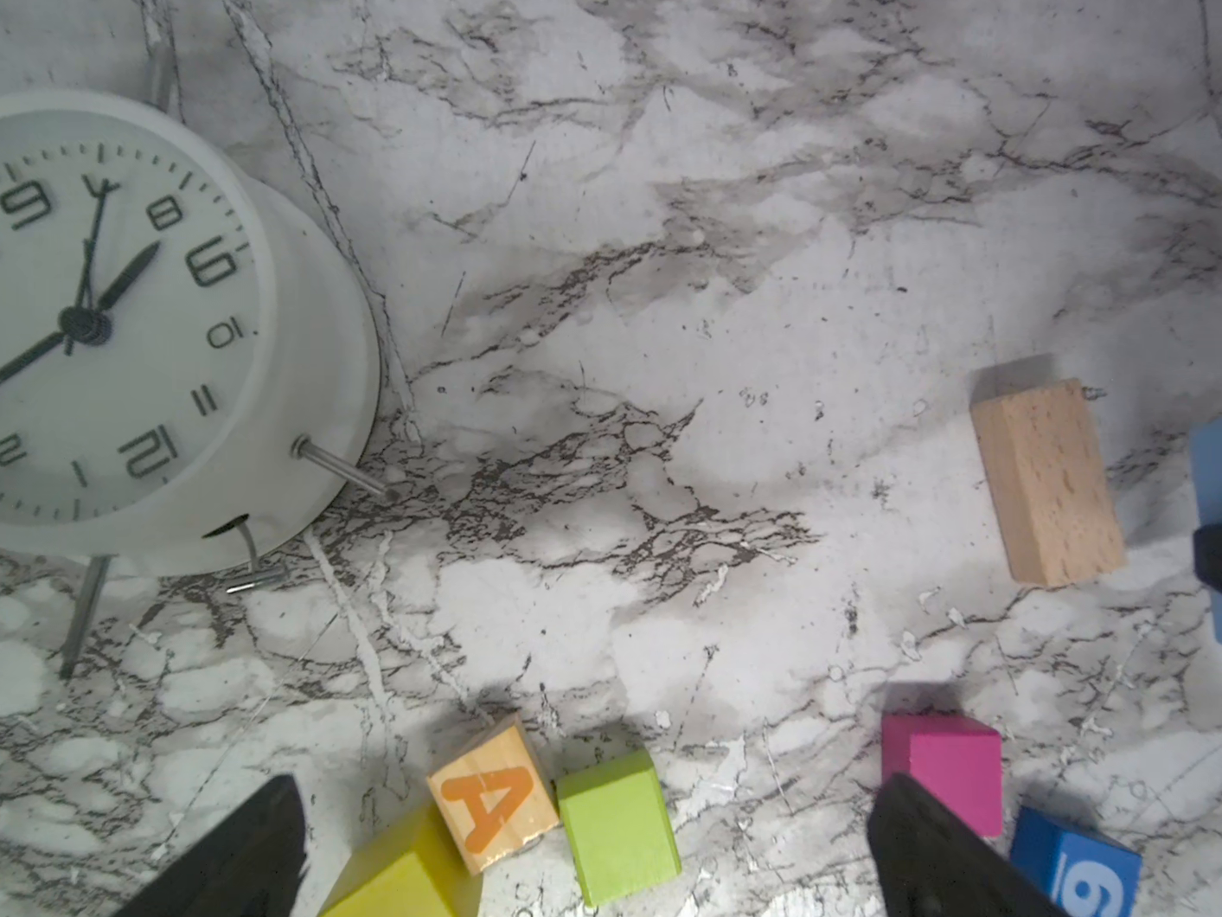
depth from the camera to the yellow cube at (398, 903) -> Approx. 15.1 centimeters.
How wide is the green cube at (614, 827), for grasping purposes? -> Approx. 3.0 centimeters.
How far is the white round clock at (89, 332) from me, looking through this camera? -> Approx. 13.8 centimeters.
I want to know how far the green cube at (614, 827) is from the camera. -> Approx. 17.0 centimeters.
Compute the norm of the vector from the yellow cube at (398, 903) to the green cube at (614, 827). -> Approx. 6.1 centimeters.
